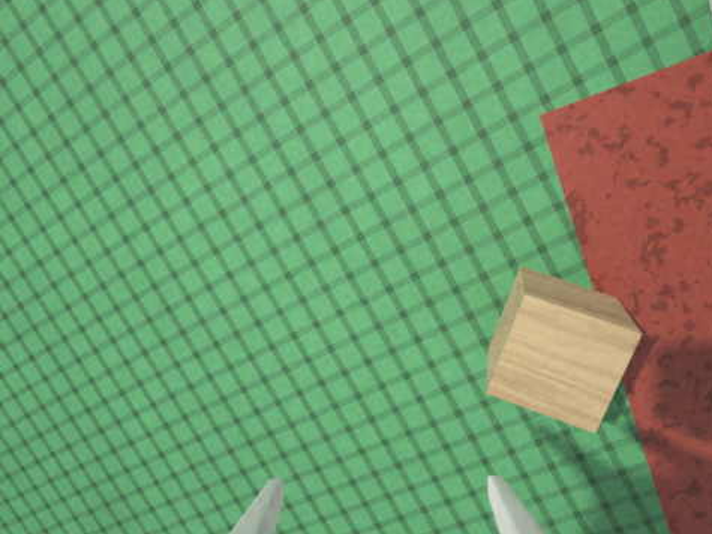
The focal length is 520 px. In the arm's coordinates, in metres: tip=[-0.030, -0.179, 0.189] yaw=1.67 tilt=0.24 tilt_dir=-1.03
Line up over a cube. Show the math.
Cube: at (559, 348)
Spot straight below the gripper: (454, 270)
Gap right in the picture ≈ 0.041 m
Gap up in the picture ≈ -0.016 m
Picture right, in the arm's axes = (cos(yaw), sin(yaw)) = (cos(1.67), sin(1.67)) = (-0.099, 0.995)
Picture up, in the arm's axes = (-sin(yaw), cos(yaw)) = (-0.995, -0.099)
Move = gap right · picture right + gap up · picture up = 0.041 · (-0.099, 0.995) + (-0.016) · (-0.995, -0.099) = (0.012, 0.042) m
Goal = tip + move = (-0.030, -0.179) + (0.012, 0.042) = (-0.018, -0.137) m
Length of the move = √(0.012² + 0.042²) = 0.044 m
Already lined up (within 0.02 m)? 0.044 ≥ 0.02, so no
